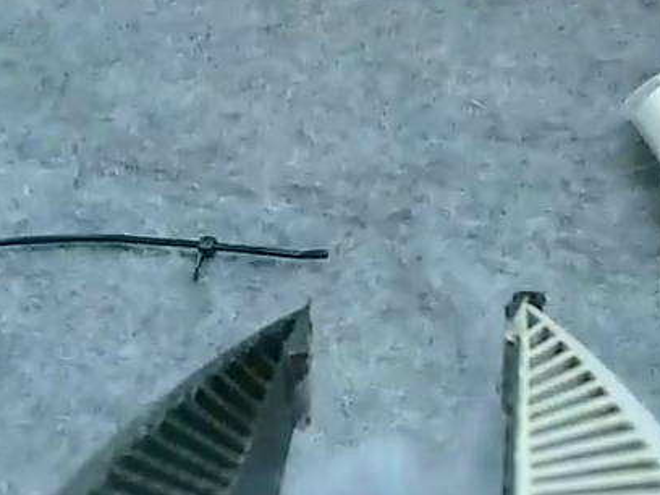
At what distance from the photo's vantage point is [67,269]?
210 mm

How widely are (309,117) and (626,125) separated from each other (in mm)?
90

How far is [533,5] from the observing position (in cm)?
22.0

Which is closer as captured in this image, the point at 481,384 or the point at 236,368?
the point at 236,368

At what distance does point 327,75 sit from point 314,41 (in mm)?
13

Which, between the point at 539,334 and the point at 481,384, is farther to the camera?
the point at 481,384

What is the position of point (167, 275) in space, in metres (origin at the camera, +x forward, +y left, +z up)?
(0.206, 0.046, -0.008)

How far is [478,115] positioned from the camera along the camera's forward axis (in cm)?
21.0

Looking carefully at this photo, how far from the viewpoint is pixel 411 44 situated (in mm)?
220

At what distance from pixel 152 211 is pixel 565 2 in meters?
0.14

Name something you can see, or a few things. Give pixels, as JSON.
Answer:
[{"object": "black cable tie", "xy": [207, 246]}]

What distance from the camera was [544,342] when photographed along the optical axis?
12.1 centimetres

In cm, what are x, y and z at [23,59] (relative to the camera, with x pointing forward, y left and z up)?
(23.5, 9.9, 6.1)

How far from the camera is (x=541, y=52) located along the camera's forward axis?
214 millimetres

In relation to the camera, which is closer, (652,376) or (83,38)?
(652,376)

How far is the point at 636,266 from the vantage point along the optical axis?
7.53 inches

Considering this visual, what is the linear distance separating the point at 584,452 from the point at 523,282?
101mm

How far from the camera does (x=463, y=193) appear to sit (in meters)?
0.20
